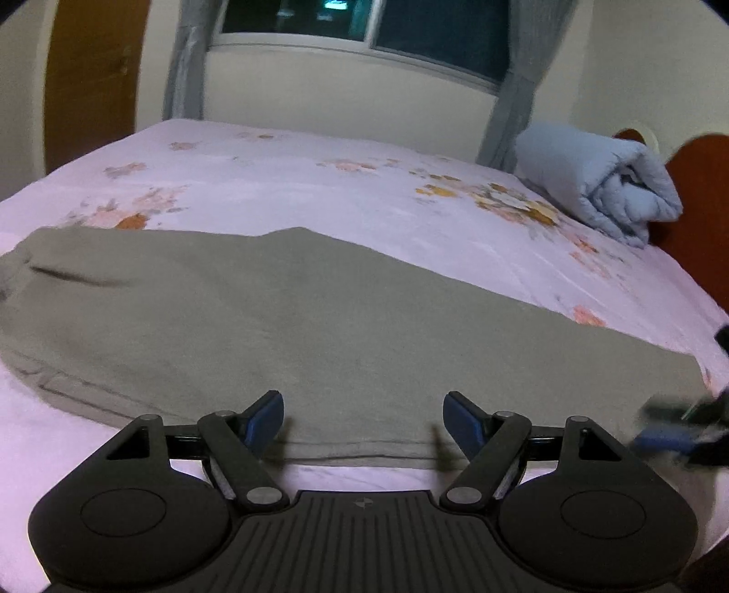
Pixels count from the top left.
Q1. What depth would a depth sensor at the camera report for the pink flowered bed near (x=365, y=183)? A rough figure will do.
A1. 25 inches

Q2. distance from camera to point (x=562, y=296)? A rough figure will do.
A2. 16 inches

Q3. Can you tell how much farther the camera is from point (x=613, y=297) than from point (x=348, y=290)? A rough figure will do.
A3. 6 inches

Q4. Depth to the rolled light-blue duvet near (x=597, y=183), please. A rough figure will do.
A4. 30 inches

